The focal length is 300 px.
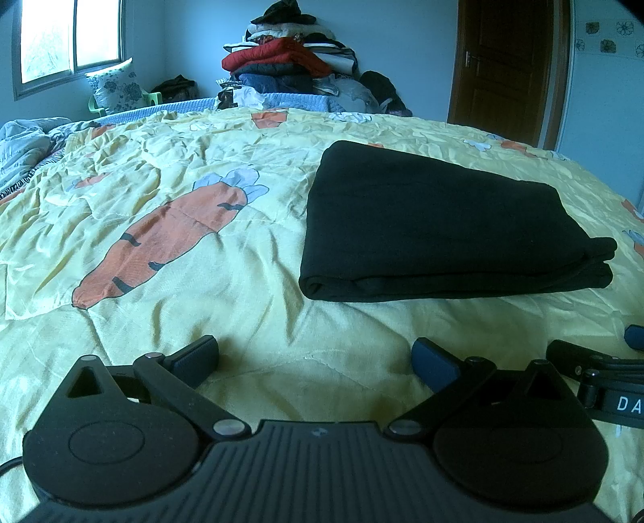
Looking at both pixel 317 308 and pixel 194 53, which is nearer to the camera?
pixel 317 308

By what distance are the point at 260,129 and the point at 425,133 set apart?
32.8 centimetres

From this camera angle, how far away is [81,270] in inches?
7.24

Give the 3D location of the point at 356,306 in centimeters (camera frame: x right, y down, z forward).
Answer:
(2.2, 2.1, 16.8)

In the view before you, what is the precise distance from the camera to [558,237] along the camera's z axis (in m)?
0.19

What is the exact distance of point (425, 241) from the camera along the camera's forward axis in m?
0.18

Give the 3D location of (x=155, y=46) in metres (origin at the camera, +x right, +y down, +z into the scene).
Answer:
(-1.588, -2.181, 1.987)

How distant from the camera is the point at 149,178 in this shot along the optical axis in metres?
0.33

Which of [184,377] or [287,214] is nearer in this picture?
[184,377]

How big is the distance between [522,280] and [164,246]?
264 millimetres

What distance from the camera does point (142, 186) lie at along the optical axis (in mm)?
309

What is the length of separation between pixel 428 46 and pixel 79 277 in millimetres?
2733

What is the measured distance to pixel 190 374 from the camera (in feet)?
0.35

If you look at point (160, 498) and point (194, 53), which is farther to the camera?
point (194, 53)

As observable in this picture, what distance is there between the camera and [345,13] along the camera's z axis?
1.80 m

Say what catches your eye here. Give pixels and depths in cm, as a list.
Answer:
- yellow carrot-print bedspread (201, 281): 18.5 cm
- brown door (502, 68): 172.3 cm
- flowered pillow (117, 86): 154.1 cm
- black pants (438, 225): 20.5 cm

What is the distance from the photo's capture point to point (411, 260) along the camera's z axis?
16.6 centimetres

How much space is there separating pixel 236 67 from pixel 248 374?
2.19 m
